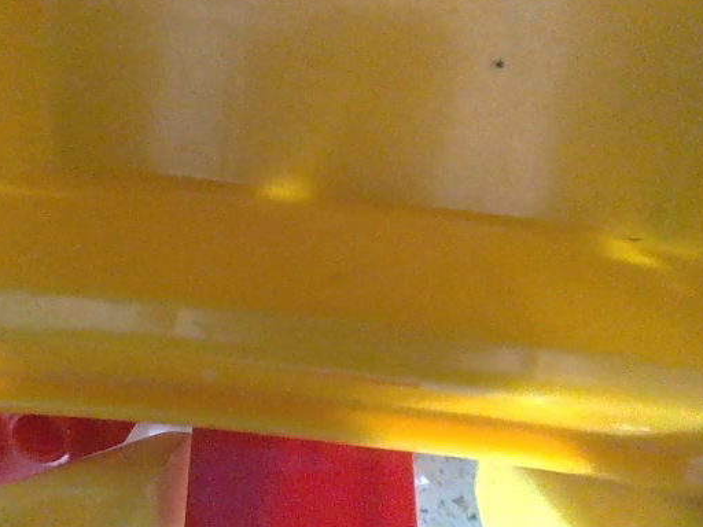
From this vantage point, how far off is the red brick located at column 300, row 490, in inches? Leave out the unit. 3.3
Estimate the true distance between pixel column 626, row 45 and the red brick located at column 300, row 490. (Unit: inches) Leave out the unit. 3.3
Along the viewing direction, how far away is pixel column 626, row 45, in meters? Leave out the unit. 0.082
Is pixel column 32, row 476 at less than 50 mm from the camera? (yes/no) No.
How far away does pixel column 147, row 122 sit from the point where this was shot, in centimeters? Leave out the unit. 8.4
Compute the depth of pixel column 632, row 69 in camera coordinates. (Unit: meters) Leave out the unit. 0.083
